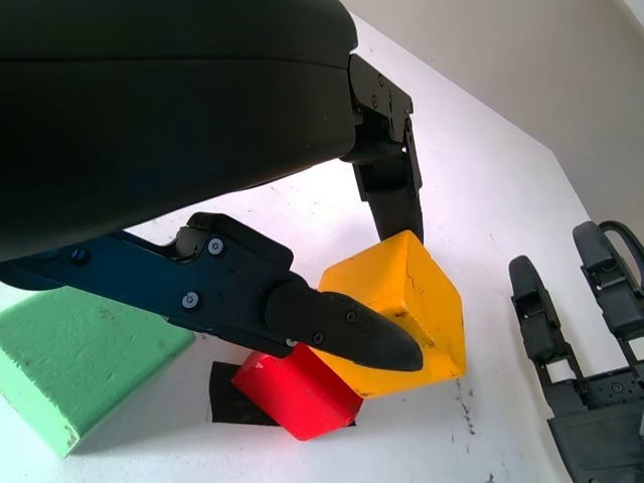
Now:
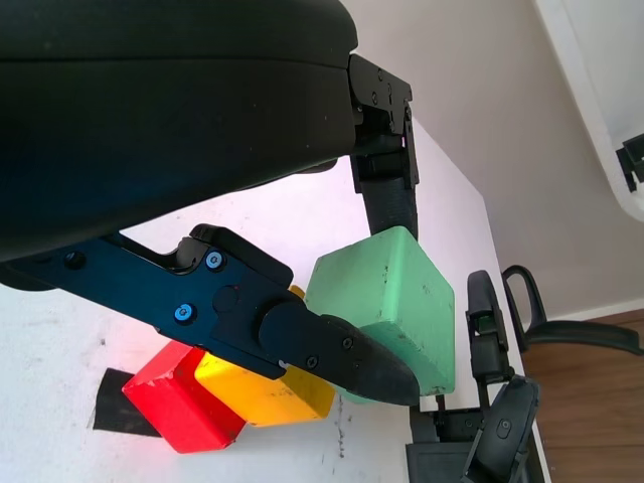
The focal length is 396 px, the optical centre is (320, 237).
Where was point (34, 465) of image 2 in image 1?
[166, 460]
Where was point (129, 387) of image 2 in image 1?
[238, 376]
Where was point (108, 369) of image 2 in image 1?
[214, 363]
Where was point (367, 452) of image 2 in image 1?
[500, 428]
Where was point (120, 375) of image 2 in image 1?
[227, 368]
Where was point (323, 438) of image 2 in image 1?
[447, 416]
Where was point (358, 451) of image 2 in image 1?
[489, 427]
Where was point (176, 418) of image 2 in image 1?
[291, 398]
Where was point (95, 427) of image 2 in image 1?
[213, 420]
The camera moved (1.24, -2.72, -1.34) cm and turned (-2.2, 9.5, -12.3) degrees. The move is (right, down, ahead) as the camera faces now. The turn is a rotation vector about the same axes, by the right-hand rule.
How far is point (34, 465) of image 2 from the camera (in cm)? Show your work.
Same point in image 1: (166, 460)
Lens distortion: small
Corrected for the turn = (166, 460) rotated by (2.2, -9.5, 12.3) degrees = (41, 413)
Parallax in y = 413 - 465 = -52 px
Pixels from centre = 413 - 237 = 176 px
Depth = (focal length * move down - pixels from centre * move ahead) / parallax = (396 * (-2.72) - 176 * (-1.34)) / (-52) = (-1077.12 - (-235.84)) / (-52) = -841.28 / (-52) = 16.2 cm
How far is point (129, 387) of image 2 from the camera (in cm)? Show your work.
Same point in image 1: (238, 376)
Lens distortion: small
Corrected for the turn = (238, 376) rotated by (2.2, -9.5, 12.3) degrees = (140, 338)
Parallax in y = 338 - 387 = -49 px
Pixels from centre = 338 - 237 = 101 px
Depth = (focal length * move down - pixels from centre * move ahead) / parallax = (396 * (-2.72) - 101 * (-1.34)) / (-49) = (-1077.12 - (-135.34)) / (-49) = -941.78 / (-49) = 19.2 cm
